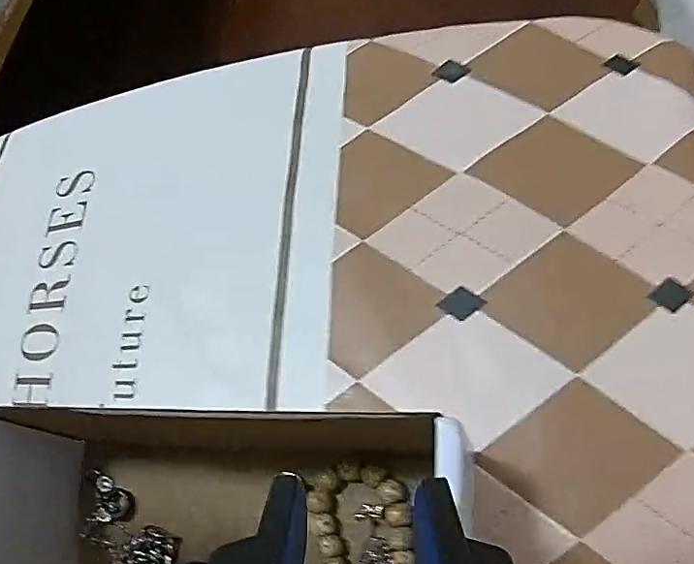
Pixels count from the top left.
Question: Relative to the camera, is the point at <548, 283> nearer than the point at <374, 119>?
A: No
B: Yes
Answer: B

Question: What's the range from the camera to the point at <250, 333>?
A: 9.8 in
B: 14.7 in
Answer: A

Question: Of the point at <99, 462> and the point at <40, 188>, is the latter farther from the camera?
A: No
B: Yes
Answer: B

